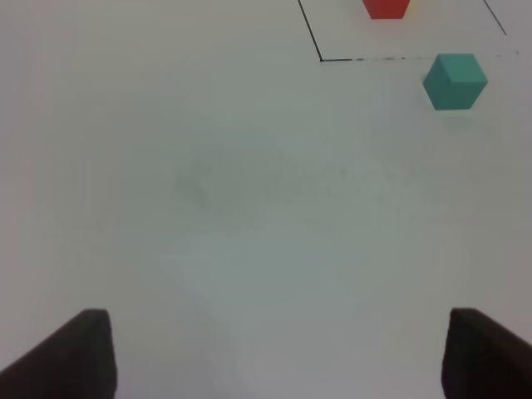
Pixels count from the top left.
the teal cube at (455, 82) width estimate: 5.8 cm
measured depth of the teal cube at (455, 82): 44.1 cm
